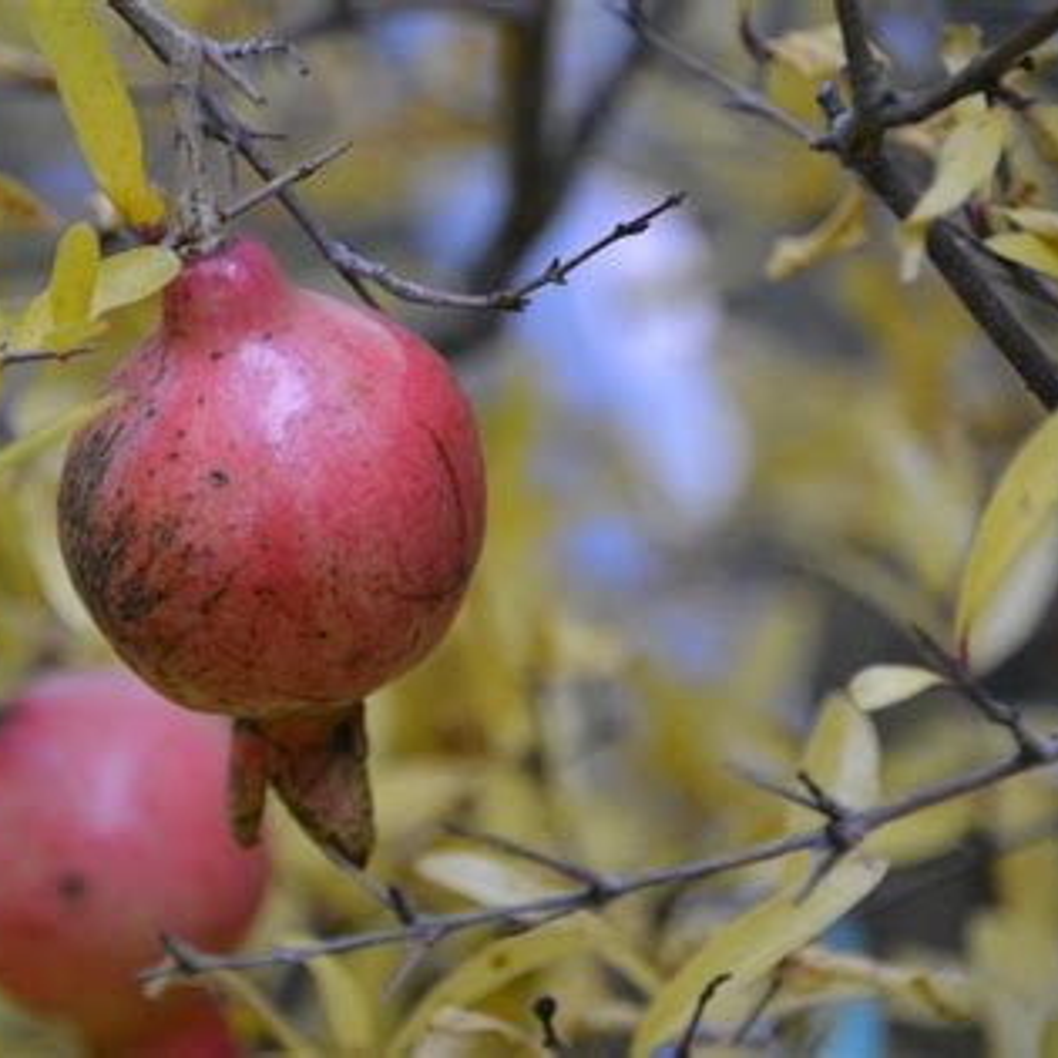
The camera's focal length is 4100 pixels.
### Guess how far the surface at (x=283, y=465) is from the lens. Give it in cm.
71

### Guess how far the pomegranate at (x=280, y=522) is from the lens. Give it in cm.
71

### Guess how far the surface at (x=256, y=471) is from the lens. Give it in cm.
71

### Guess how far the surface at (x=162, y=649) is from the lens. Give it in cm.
73

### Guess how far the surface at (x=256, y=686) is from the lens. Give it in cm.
73

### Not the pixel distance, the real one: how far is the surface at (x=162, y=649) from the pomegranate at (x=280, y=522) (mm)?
35

